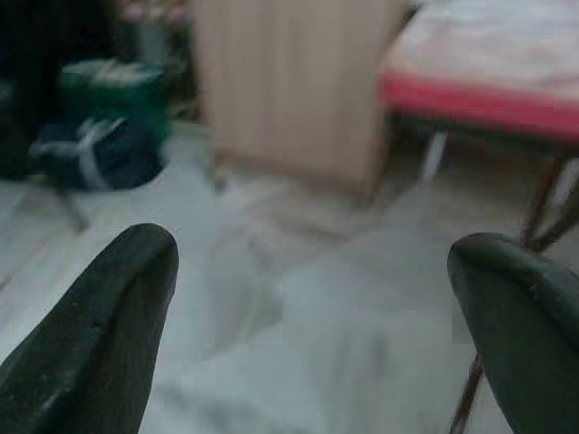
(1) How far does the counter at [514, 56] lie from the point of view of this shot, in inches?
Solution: 12.4 in
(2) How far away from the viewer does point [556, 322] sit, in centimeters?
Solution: 6.7 cm
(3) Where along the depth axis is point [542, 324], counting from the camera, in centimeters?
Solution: 7.0 cm
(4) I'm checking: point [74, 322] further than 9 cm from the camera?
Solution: no
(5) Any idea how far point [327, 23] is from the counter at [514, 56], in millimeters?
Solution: 821 mm
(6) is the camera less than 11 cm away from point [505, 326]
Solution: yes
